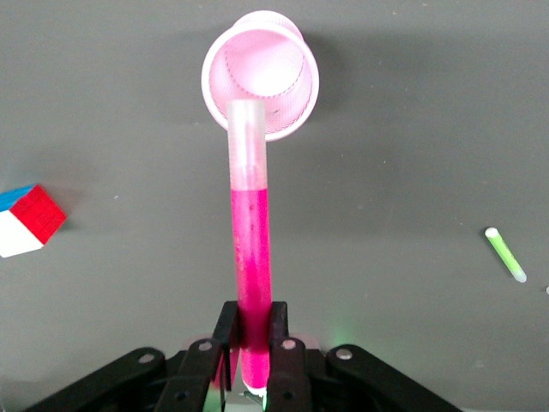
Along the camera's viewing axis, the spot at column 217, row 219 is 45.7 cm out.
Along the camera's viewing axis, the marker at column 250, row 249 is 14.1 cm out.
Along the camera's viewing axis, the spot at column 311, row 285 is 53.8 cm out.
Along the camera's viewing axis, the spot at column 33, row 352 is 66.9 cm out.
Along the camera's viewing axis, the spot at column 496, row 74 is 33.9 cm out.
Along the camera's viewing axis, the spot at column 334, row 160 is 40.2 cm out.
